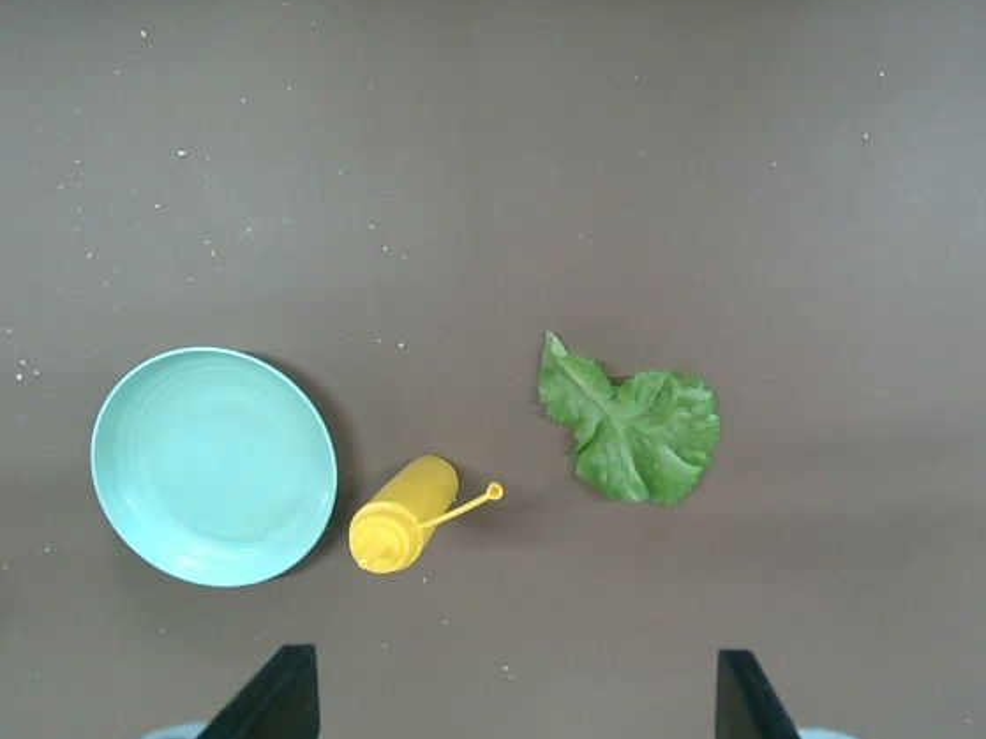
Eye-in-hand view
Prompt: Is a right pan the correct fix for the green lettuce leaf being off-centre?
Response: yes

Prompt: Of the two ends of the x-interval covering the yellow squeeze bottle at (394, 524) and the green lettuce leaf, which, left or right, is set by the green lettuce leaf?
Response: right

Prompt: Which way should the blue plate at (214, 466) slide to get closer to the centre of the photo, right or left?
Response: right

